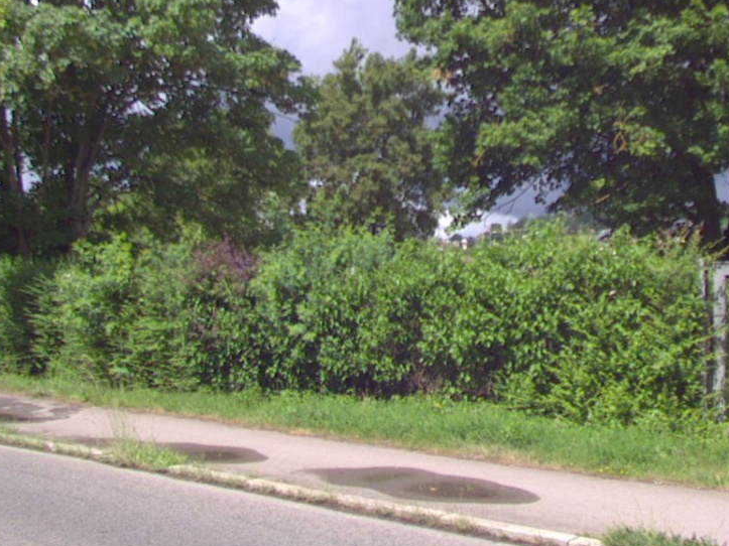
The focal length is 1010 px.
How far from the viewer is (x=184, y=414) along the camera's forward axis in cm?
1249

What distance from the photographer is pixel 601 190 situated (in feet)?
73.6

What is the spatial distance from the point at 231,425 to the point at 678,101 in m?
11.7

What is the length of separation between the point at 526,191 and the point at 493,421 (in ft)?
39.1

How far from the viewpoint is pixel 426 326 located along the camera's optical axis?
42.9ft

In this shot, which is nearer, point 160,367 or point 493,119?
point 160,367

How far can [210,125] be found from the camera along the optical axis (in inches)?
776

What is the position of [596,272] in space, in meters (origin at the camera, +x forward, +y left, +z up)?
(10.38, -2.40, 0.00)

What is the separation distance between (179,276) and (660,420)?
758 centimetres

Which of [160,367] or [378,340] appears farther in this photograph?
[160,367]

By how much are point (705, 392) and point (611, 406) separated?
956mm

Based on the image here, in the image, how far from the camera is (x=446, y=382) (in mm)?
11849

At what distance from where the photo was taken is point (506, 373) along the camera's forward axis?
11029 mm

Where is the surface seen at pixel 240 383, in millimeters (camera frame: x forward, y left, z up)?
(13546, 1661, -1443)

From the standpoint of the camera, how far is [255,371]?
43.9ft

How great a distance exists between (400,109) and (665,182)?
18.5m

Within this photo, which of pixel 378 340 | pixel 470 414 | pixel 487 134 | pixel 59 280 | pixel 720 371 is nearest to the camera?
pixel 720 371

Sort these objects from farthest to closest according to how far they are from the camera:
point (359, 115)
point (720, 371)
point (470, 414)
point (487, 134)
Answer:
point (359, 115) > point (487, 134) > point (470, 414) > point (720, 371)

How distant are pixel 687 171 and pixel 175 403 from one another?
12.5 m

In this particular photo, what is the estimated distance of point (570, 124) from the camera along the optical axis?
58.6 feet

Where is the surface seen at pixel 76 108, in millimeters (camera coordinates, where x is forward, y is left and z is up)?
(19165, 5467, 3043)

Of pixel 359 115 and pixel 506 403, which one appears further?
pixel 359 115

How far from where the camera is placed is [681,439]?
30.3 feet
